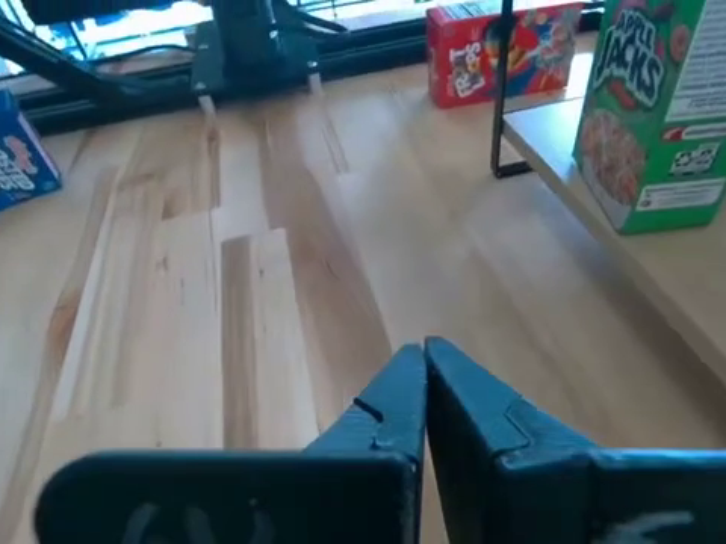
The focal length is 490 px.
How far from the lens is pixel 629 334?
24.4cm

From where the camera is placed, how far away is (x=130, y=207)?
0.376 metres

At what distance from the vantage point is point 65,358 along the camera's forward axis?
275 millimetres

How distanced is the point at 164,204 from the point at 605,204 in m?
0.303

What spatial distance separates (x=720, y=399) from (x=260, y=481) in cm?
24.9

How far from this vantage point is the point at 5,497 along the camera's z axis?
221mm

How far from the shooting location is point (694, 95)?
0.605ft

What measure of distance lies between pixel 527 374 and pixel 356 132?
10.50 inches

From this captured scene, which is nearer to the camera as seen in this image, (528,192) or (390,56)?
(528,192)

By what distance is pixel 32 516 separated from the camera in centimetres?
21.4

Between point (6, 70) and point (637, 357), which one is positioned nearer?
point (637, 357)

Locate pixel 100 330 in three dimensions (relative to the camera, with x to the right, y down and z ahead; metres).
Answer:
(-0.153, 0.034, 0.288)

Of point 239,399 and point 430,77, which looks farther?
point 430,77

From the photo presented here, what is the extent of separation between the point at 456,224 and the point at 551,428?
26.4cm

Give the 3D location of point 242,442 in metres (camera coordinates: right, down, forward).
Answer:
(-0.055, 0.078, 0.227)

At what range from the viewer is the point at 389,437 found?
0.203 feet

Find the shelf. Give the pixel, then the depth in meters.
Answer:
(670, 287), 0.206 meters

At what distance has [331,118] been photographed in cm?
44.3
